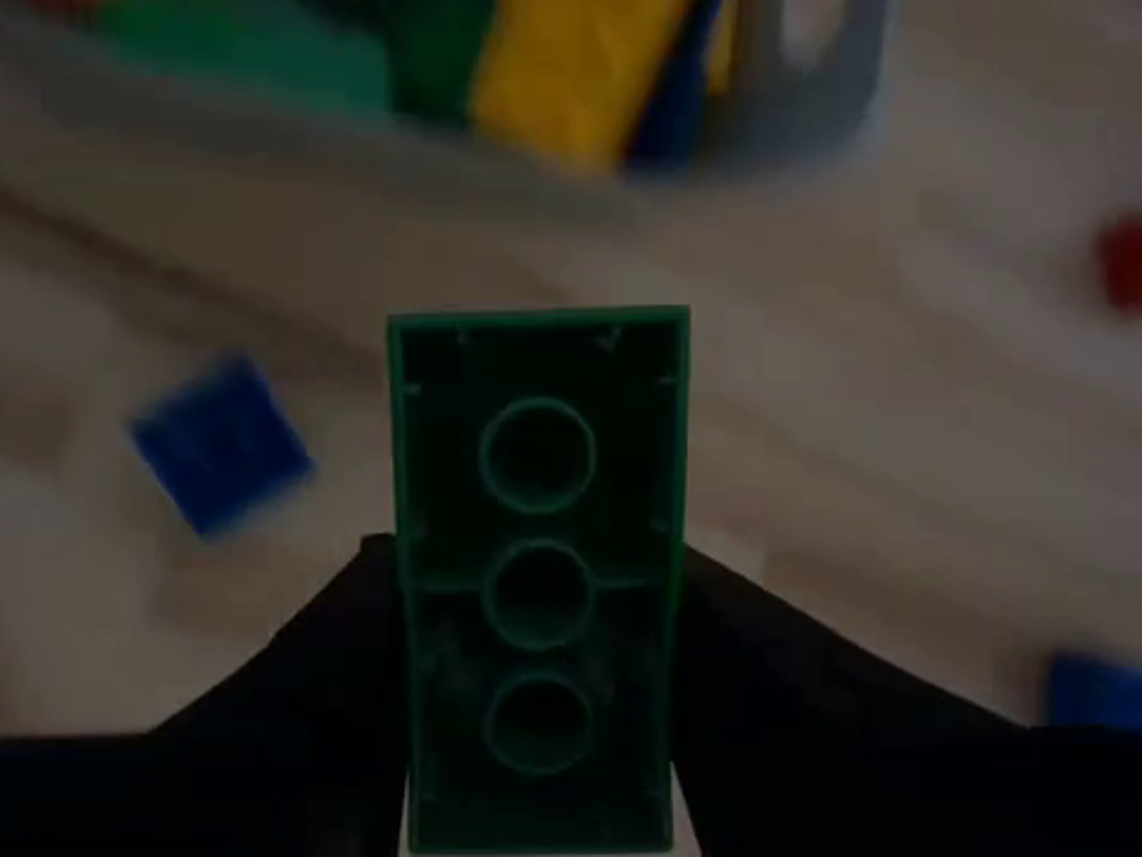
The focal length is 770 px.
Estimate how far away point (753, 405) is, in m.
0.243
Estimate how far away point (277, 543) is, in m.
0.207
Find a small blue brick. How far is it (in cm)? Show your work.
Location: (217, 443)
Endpoints: (163, 484), (279, 409)
Span in the image = √((279 − 163)² + (484 − 409)²) = 138 px
Physical span ≈ 3.1 cm
Depth = focal length × physical span / span in the image = 770 × 3.1 / 138 = 17.3 cm
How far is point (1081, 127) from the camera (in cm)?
27.2
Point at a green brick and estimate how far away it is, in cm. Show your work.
Location: (536, 393)
Endpoints: (400, 579), (679, 579)
Span in the image = 679 − 400 = 279 px
Physical span ≈ 3.1 cm
Depth = focal length × physical span / span in the image = 770 × 3.1 / 279 = 8.6 cm
